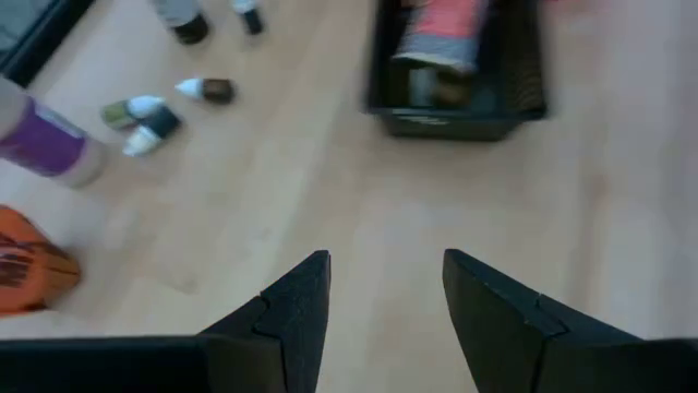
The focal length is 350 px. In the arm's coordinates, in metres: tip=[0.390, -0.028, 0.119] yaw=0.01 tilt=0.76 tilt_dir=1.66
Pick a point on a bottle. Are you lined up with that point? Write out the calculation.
Bottle: at (45, 143)
Where the gripper would land if lowered vertically: (383, 308)
Gap right in the picture ≈ -0.232 m
Gap up in the picture ≈ 0.108 m
Picture right, in the arm's axes = (cos(yaw), sin(yaw)) = (cos(0.01), sin(0.01)) = (1.000, 0.010)
Picture up, in the arm's axes = (-sin(yaw), cos(yaw)) = (-0.010, 1.000)
Move = gap right × picture right + gap up × picture up = -0.232 × (1.000, 0.010) + 0.108 × (-0.010, 1.000) = (-0.233, 0.106) m
Goal = tip + move = (0.390, -0.028) + (-0.233, 0.106) = (0.157, 0.078) m
Length of the move = √((-0.233)² + 0.106²) = 0.256 m
Lined up (within 0.02 m)? 0.256 ≥ 0.02, so no
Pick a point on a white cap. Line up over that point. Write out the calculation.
White cap: at (142, 105)
Where the gripper would land if lowered vertically: (383, 308)
Gap right in the picture ≈ -0.193 m
Gap up in the picture ≈ 0.162 m
Picture right, in the arm's axes = (cos(yaw), sin(yaw)) = (cos(0.01), sin(0.01)) = (1.000, 0.010)
Picture up, in the arm's axes = (-sin(yaw), cos(yaw)) = (-0.010, 1.000)
Move = gap right × picture right + gap up × picture up = -0.193 × (1.000, 0.010) + 0.162 × (-0.010, 1.000) = (-0.195, 0.160) m
Goal = tip + move = (0.390, -0.028) + (-0.195, 0.160) = (0.195, 0.132) m
Length of the move = √((-0.195)² + 0.160²) = 0.252 m
Lined up before the move (within 0.02 m)? 0.252 ≥ 0.02, so no
